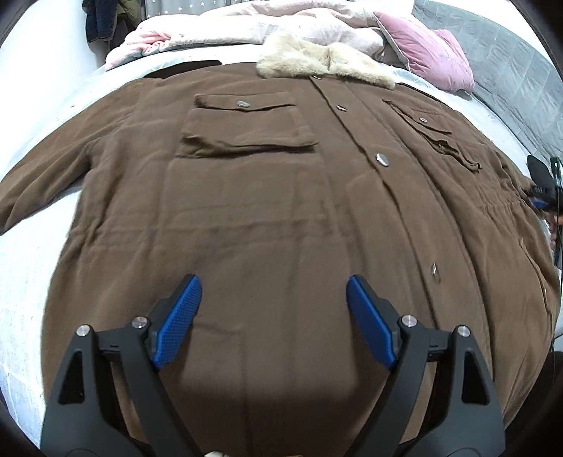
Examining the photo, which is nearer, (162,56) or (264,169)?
(264,169)

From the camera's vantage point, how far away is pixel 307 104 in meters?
0.210

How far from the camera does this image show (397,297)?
101 millimetres

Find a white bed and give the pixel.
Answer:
(31, 266)

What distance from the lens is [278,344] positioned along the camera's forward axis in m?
0.091

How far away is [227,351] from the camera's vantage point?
8.7cm

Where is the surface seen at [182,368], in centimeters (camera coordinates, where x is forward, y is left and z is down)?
(8.0, 4.4, 6.8)

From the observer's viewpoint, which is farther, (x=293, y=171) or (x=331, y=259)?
(x=293, y=171)

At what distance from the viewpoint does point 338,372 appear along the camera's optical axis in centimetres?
8.3

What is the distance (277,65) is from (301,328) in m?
0.328

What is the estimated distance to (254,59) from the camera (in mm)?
389

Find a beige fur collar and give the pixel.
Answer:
[324, 63]

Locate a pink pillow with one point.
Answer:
[429, 52]

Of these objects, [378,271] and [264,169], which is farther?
[264,169]

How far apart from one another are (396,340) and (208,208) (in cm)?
11.7

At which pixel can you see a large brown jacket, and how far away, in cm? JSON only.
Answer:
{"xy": [267, 218], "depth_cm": 12.2}

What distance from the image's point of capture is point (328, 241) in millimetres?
118

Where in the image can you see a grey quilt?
[510, 70]

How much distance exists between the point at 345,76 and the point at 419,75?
0.540 m

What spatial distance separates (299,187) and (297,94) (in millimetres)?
159

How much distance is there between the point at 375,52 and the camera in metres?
0.529

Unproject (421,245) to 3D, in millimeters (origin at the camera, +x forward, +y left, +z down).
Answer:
(117, -95, 13)
